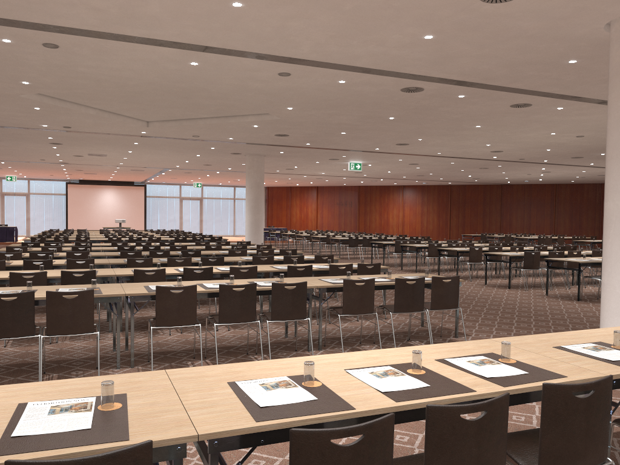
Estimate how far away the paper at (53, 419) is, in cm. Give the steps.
Edge pixels: (11, 436), (95, 397)
True size ≈ 39.4 cm
Apparent size = √((95 − 11)² + (436 − 397)²) = 93 px
Focal length ≈ 540 px
Distance = focal length × true size ÷ apparent size = 540 × 39.4 ÷ 93 = 228.8 cm
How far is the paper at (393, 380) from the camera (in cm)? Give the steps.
Edge pixels: (346, 370), (429, 385)
True size ≈ 45.1 cm
Apparent size = √((429 − 346)² + (385 − 370)²) = 84 px
Distance = focal length × true size ÷ apparent size = 540 × 45.1 ÷ 84 = 289.9 cm
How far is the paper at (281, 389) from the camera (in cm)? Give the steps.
Edge pixels: (235, 382), (317, 398)
True size ≈ 41.0 cm
Apparent size = √((317 − 235)² + (398 − 382)²) = 84 px
Distance = focal length × true size ÷ apparent size = 540 × 41.0 ÷ 84 = 263.6 cm
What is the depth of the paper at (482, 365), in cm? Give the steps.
Edge pixels: (446, 358), (527, 373)
True size ≈ 48.2 cm
Apparent size = √((527 − 446)² + (373 − 358)²) = 82 px
Distance = focal length × true size ÷ apparent size = 540 × 48.2 ÷ 82 = 317.4 cm
